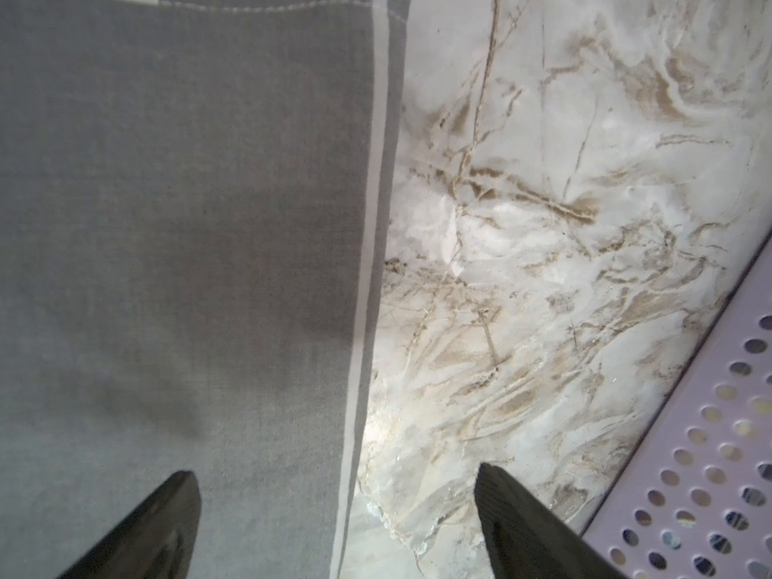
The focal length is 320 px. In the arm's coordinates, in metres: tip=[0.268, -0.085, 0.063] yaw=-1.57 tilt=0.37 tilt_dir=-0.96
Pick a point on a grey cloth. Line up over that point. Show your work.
Grey cloth: at (123, 155)
Spot straight below the gripper: (313, 410)
Gap right in the image ≈ -0.049 m
Gap up in the image ≈ 0.084 m
Image right, in the arm's axes = (cos(yaw), sin(yaw)) = (cos(-1.57), sin(-1.57)) = (0.001, -1.000)
Image up, in the arm's axes = (-sin(yaw), cos(yaw)) = (1.000, 0.001)
Move = gap right · image right + gap up · image up = -0.049 · (0.001, -1.000) + 0.084 · (1.000, 0.001) = (0.084, 0.049) m
New position = tip + move = (0.268, -0.085) + (0.084, 0.049) = (0.352, -0.036) m
Length of the move = √(0.084² + 0.049²) = 0.097 m
Lined up to begin with (within 0.02 m)? 0.097 ≥ 0.02, so no
